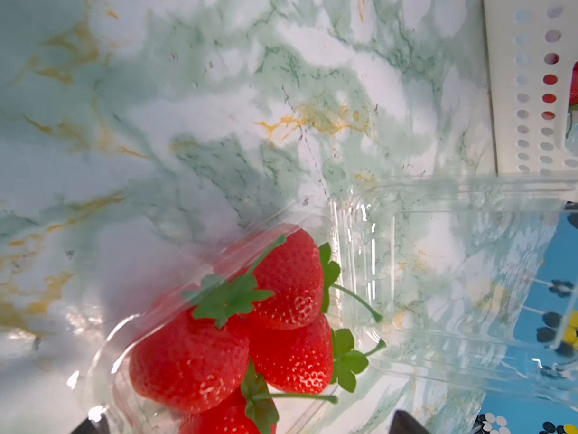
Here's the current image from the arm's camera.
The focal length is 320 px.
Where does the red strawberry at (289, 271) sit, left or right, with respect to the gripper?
right
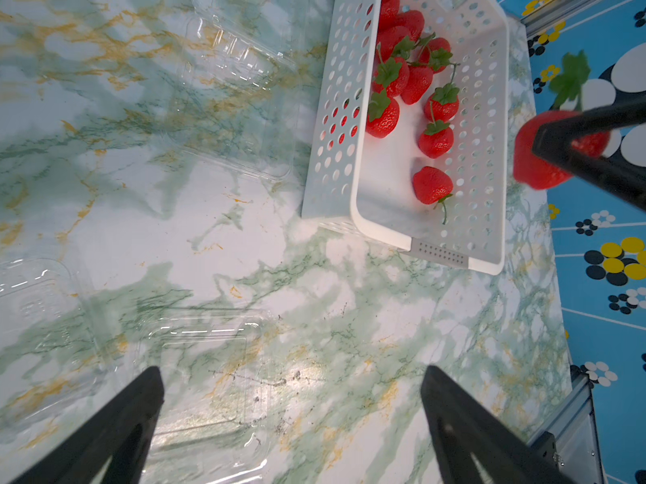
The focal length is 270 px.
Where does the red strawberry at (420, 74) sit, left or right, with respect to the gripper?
right
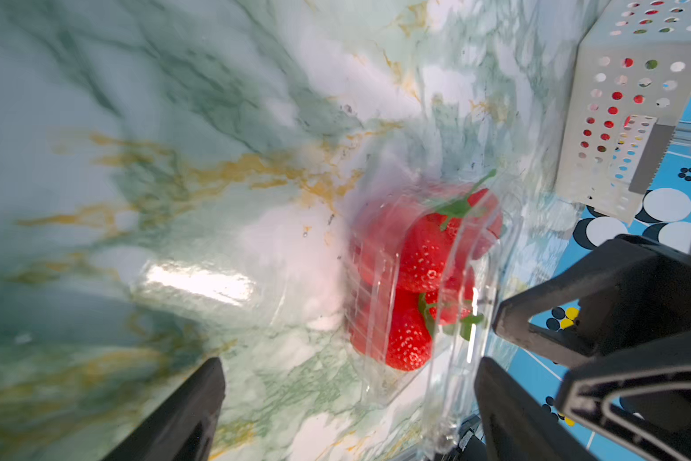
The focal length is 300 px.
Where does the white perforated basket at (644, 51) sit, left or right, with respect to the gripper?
right
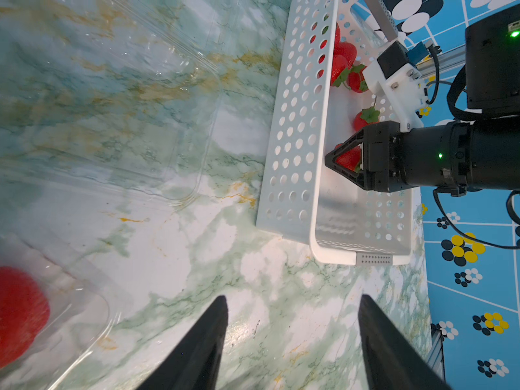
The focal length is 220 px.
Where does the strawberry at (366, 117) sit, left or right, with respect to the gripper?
right
